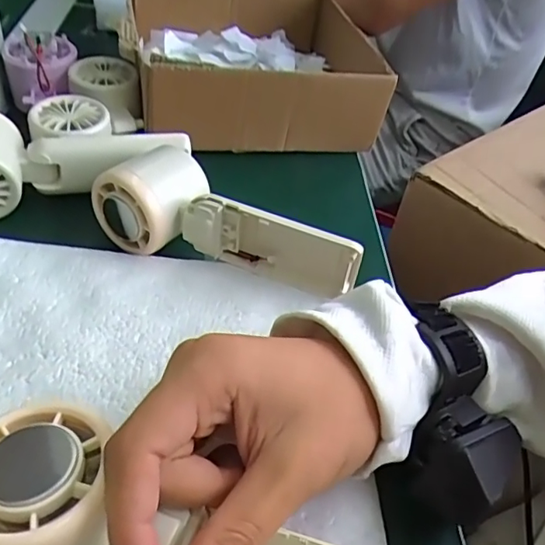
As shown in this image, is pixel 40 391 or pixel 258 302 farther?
pixel 258 302

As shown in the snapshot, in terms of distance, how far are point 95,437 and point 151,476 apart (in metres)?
0.033

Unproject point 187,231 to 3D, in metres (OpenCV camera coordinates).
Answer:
(-0.053, -0.025, 0.333)

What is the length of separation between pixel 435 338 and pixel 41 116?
11.55 inches

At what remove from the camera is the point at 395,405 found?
0.697ft

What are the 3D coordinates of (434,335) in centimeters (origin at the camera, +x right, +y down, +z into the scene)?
(7.4, 2.9, 25.0)

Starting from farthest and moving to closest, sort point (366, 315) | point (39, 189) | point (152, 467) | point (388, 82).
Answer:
point (388, 82)
point (39, 189)
point (366, 315)
point (152, 467)

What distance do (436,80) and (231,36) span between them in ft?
1.533

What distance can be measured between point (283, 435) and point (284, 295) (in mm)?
143

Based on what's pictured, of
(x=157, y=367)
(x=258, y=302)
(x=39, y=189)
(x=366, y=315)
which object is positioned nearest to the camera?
(x=366, y=315)

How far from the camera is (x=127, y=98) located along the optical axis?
416 mm

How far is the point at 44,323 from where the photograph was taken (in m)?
0.290

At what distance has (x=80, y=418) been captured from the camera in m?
0.196

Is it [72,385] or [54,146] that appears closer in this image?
[72,385]

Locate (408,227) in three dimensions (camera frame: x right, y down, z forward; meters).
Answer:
(0.129, -0.043, 0.516)

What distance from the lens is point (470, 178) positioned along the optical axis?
488mm

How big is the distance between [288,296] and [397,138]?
1.943ft

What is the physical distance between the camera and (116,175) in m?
0.313

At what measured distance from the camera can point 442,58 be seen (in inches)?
31.36

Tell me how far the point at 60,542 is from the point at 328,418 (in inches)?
3.78

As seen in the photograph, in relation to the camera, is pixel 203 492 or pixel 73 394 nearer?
pixel 203 492

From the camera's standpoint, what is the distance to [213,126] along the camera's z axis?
42.7 centimetres

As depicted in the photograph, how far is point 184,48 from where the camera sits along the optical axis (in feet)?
1.604
